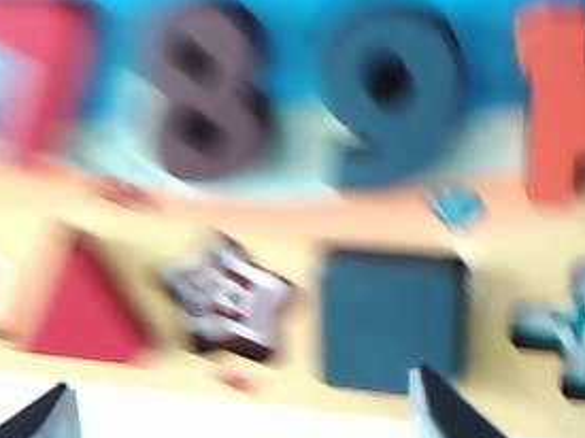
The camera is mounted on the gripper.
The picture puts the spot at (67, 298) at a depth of 22.7 cm.
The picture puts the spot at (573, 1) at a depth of 17.6 cm.
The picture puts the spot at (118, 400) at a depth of 25.0 cm.
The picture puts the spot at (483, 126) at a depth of 19.2 cm.
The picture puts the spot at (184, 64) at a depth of 19.4 cm.
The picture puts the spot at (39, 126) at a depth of 20.8 cm.
